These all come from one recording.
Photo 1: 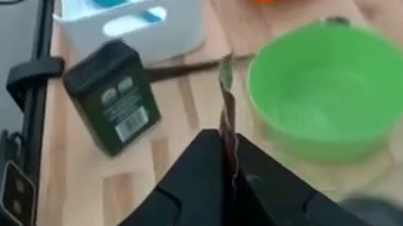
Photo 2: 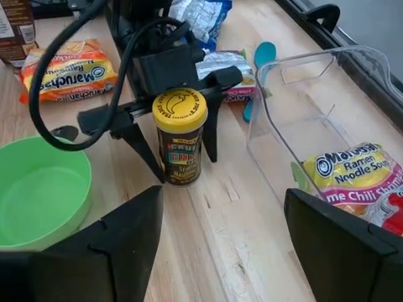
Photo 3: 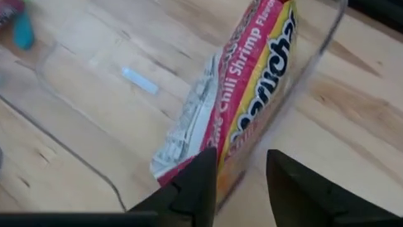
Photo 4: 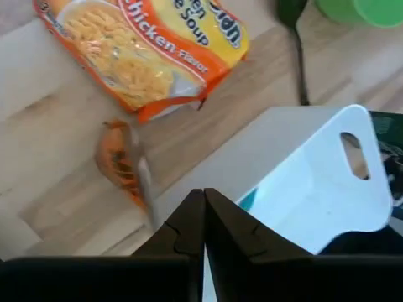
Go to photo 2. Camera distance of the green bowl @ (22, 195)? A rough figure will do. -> 30 cm or so.
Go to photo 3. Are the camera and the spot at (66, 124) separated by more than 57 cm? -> No.
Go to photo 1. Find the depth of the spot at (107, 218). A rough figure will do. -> Close to 36 cm.
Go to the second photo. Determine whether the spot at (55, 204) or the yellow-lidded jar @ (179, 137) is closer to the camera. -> That would be the yellow-lidded jar @ (179, 137).
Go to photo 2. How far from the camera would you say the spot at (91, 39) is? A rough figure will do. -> I'd estimate 43 cm.
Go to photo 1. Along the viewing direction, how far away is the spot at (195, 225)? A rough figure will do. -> It's about 6 cm away.
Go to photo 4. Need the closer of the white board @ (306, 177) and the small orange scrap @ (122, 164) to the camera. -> The small orange scrap.
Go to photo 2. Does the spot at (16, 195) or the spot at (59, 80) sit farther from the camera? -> Looks like the spot at (59, 80).
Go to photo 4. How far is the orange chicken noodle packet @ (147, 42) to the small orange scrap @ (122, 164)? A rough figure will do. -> My estimate is 9 cm.
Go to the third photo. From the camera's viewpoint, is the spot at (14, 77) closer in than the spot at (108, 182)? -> No.
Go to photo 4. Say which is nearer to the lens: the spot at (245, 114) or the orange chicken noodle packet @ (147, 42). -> The orange chicken noodle packet @ (147, 42) is in front.
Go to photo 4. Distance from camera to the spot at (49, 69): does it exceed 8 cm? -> Yes.
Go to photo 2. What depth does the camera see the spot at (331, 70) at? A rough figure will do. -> 47 cm.
